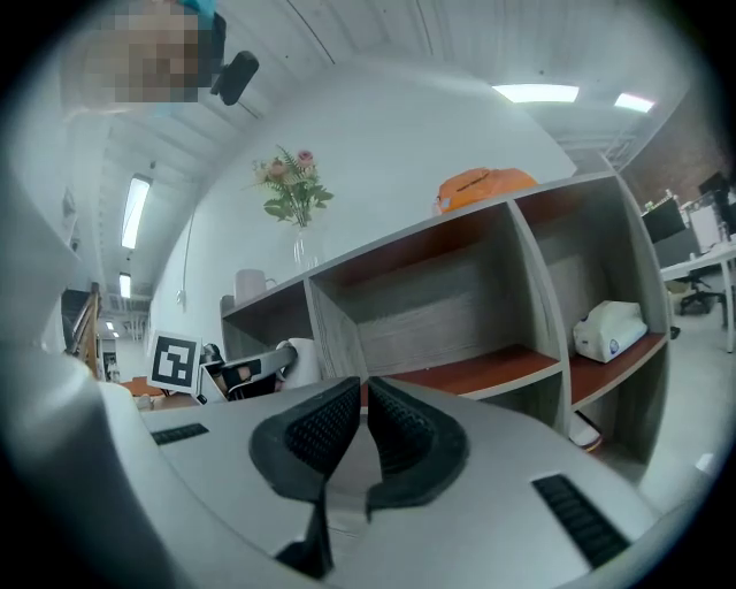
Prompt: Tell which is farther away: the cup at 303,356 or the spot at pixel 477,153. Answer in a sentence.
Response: The more distant is the spot at pixel 477,153.

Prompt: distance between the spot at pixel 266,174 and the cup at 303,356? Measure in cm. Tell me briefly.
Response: roughly 35.8 centimetres

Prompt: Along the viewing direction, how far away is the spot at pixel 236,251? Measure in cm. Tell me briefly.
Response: Estimated at 61.9 centimetres.

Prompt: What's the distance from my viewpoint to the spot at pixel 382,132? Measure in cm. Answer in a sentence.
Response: It's roughly 41.8 centimetres from the lens.

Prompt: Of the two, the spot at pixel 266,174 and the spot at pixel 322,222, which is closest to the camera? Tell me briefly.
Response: The spot at pixel 266,174, it seems.

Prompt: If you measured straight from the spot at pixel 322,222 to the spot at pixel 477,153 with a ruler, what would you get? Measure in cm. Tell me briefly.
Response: Somewhere around 43.7 centimetres.

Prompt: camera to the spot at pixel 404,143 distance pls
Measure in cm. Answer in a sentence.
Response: The depth is 38.6 centimetres.

